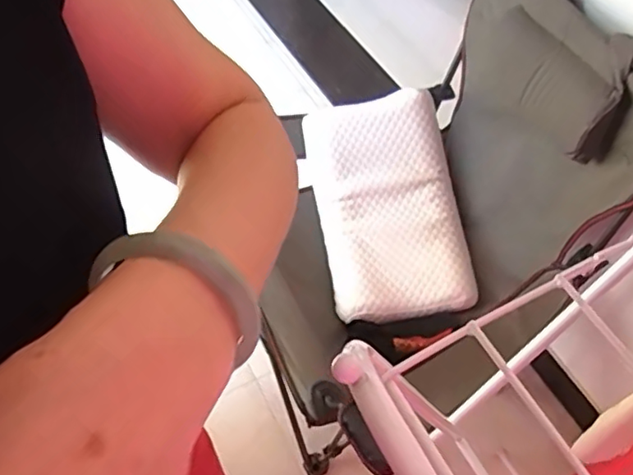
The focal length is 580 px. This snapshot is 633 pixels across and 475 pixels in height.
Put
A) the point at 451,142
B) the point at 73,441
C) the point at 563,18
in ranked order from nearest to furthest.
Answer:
the point at 73,441 → the point at 563,18 → the point at 451,142

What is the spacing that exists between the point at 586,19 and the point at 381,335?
2.138 ft

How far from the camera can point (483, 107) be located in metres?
1.178

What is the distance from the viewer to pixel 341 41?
220.7 centimetres

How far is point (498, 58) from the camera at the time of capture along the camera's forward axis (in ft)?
3.574

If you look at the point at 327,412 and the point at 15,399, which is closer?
the point at 15,399

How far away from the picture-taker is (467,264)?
1.197 meters

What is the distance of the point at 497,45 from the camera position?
108.3cm

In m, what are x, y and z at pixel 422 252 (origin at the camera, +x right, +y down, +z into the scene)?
(0.220, 0.031, 1.211)

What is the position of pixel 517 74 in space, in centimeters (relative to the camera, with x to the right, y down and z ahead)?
(35.7, -29.0, 104.0)

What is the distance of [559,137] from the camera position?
97.3 centimetres

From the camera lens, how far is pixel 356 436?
84.6cm

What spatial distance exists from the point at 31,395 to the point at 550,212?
1039mm

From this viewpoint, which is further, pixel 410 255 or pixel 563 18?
pixel 410 255

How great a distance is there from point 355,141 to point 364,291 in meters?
0.319

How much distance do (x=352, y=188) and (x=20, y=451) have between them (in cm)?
113.2

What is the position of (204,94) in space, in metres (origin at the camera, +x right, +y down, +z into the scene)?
(-0.060, -0.077, 0.311)

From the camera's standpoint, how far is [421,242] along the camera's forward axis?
3.996 feet

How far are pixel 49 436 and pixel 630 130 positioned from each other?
3.110ft

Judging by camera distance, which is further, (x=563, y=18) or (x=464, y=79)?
(x=464, y=79)

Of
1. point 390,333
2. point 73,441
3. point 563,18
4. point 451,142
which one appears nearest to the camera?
point 73,441

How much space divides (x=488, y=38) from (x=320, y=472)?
37.72 inches

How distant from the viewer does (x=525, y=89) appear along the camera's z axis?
3.400 feet
